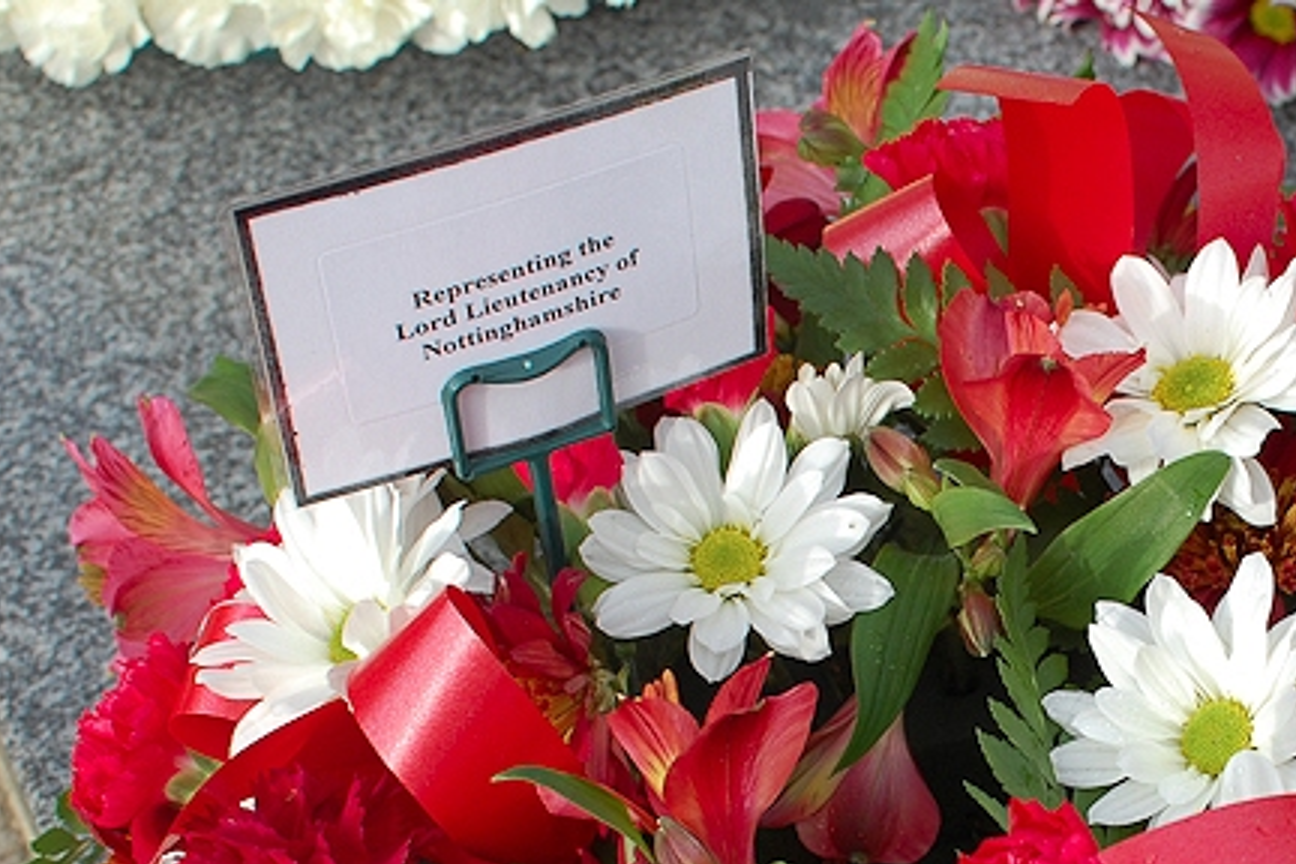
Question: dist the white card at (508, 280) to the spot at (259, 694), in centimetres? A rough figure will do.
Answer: approx. 9 cm

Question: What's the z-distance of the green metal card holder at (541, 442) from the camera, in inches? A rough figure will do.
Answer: approx. 24 in

